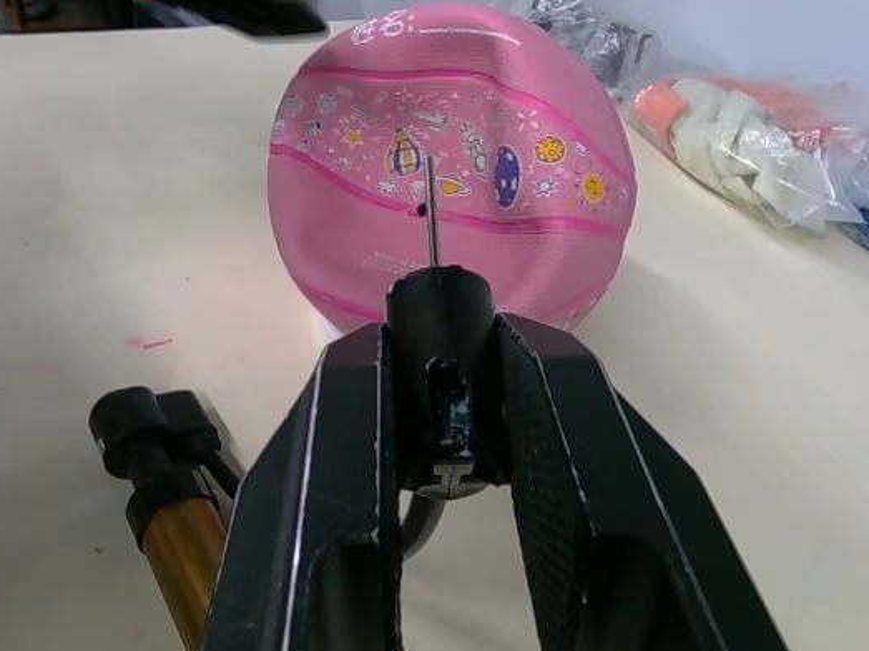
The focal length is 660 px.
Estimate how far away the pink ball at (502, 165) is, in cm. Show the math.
Physical size: about 15.9 cm
Endpoints: (269, 167), (632, 165)
Size in the image = sqrt((632 - 269)^2 + (167 - 165)^2) = 363 px
Depth = focal length * physical size / size in the image = 660 * 15.9 / 363 = 28.9 cm
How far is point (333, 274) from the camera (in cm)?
29.1
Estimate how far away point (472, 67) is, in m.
0.281
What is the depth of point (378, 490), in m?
0.063
